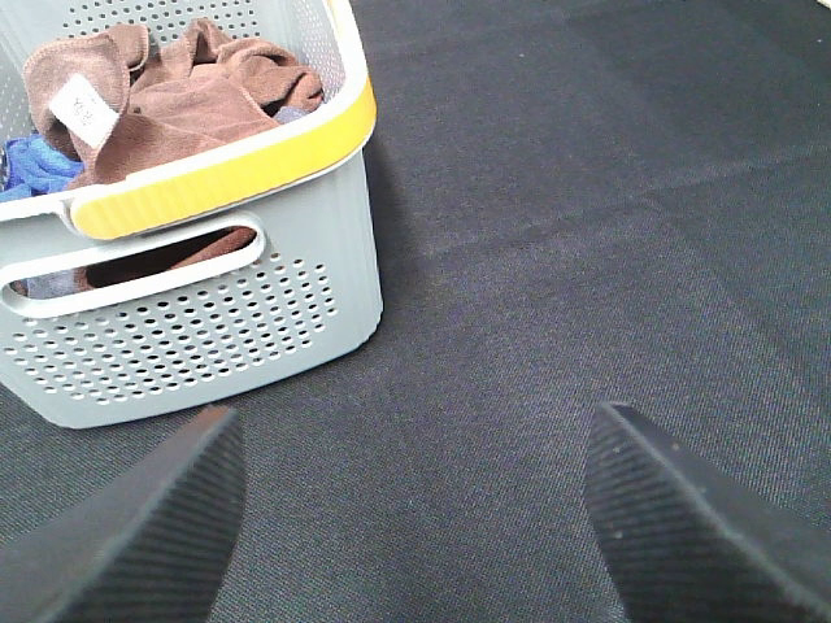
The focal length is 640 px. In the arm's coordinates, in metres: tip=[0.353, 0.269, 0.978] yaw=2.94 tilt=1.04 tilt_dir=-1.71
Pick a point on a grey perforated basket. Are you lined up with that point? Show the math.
Grey perforated basket: at (195, 325)
Where the gripper would land, going straight down: below the picture
Gap right in the picture ≈ -0.131 m
Gap up in the picture ≈ 0.152 m
Picture right, in the arm's axes = (cos(yaw), sin(yaw)) = (cos(2.94), sin(2.94)) = (-0.980, 0.200)
Picture up, in the arm's axes = (-sin(yaw), cos(yaw)) = (-0.200, -0.980)
Move = gap right × picture right + gap up × picture up = -0.131 × (-0.980, 0.200) + 0.152 × (-0.200, -0.980) = (0.098, -0.175) m
Target = tip + move = (0.353, 0.269) + (0.098, -0.175) = (0.451, 0.094) m
Distance to move = √(0.098² + (-0.175)²) = 0.201 m
Lined up (within 0.02 m)? 0.201 ≥ 0.02, so no
